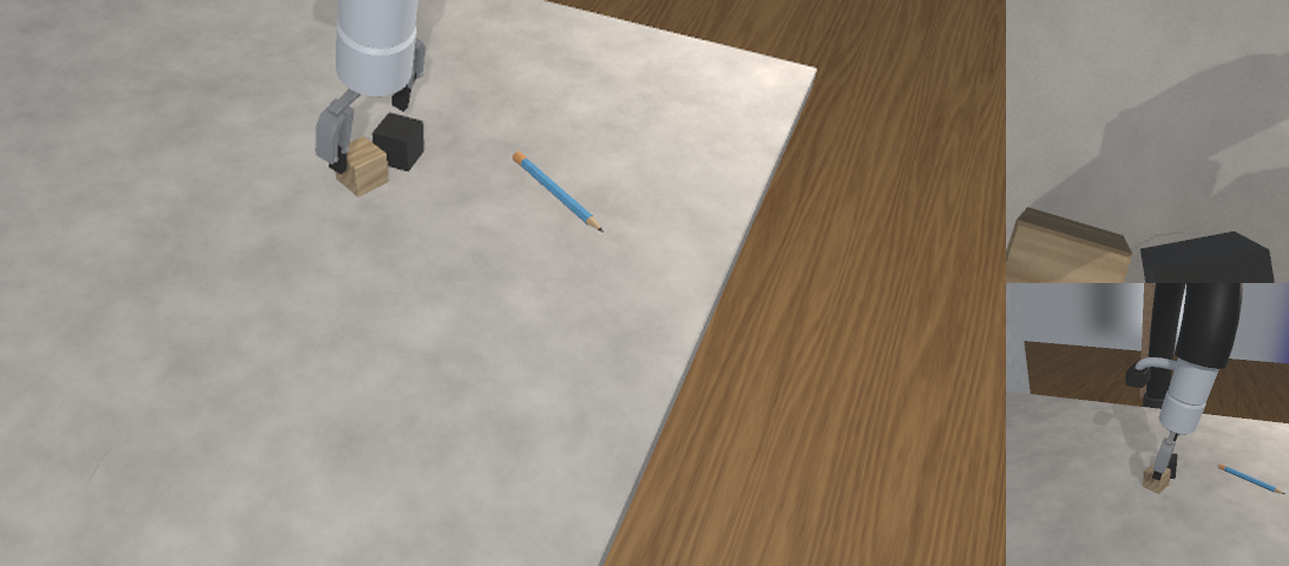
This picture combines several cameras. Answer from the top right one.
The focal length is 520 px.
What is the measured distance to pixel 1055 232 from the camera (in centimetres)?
14.6

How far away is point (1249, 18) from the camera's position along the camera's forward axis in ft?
0.621

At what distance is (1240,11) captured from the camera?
7.44 inches

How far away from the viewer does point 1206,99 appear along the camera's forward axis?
18.7 cm

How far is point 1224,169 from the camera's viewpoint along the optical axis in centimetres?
18.7
